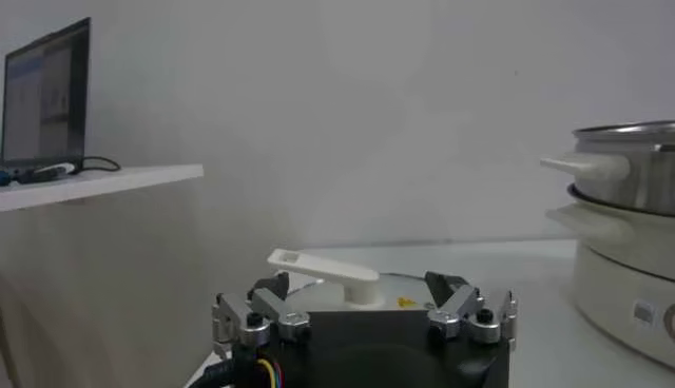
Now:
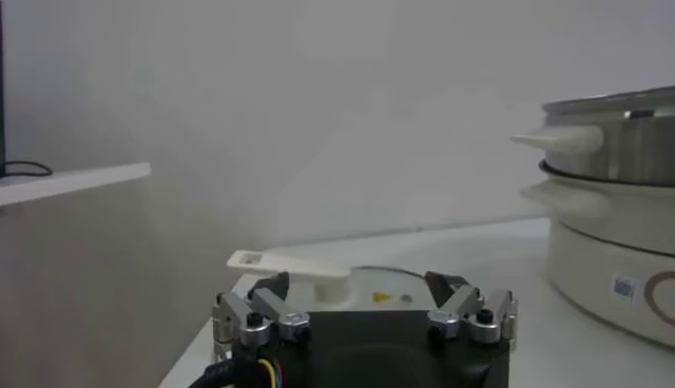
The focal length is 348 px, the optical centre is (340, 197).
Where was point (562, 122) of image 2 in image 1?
[592, 150]
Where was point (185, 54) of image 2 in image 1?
[240, 66]
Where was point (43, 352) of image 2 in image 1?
[99, 326]
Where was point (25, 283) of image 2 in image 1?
[89, 263]
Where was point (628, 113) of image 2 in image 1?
[658, 146]
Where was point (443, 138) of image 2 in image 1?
[478, 155]
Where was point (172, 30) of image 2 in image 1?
[230, 44]
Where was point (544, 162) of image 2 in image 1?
[573, 187]
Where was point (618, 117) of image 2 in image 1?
[647, 149]
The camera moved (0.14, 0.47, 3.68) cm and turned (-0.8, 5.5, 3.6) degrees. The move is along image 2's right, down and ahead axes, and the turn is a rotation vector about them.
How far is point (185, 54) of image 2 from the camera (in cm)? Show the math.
Match in image 1: (240, 66)
Lens distortion: small
With the camera's turn undone = (240, 66) rotated by (0.8, -5.5, -3.6) degrees = (193, 64)
Shift in y = 64 − 54 = 10 px
Pixels from centre = 64 − 197 = -133 px
Depth = (focal length × move down − pixels from centre × move ahead) ÷ shift = (348 × 0.47 − (-133) × 3.68) ÷ 10 = (163.56 − (-489.44)) ÷ 10 = 653 ÷ 10 = 65.3 cm
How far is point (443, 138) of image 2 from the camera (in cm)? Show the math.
Match in image 1: (478, 155)
Lens distortion: small
With the camera's turn undone = (478, 155) rotated by (0.8, -5.5, -3.6) degrees = (438, 144)
Shift in y = 144 − 138 = 6 px, too small to triangulate
Depth ≈ 66.4 cm
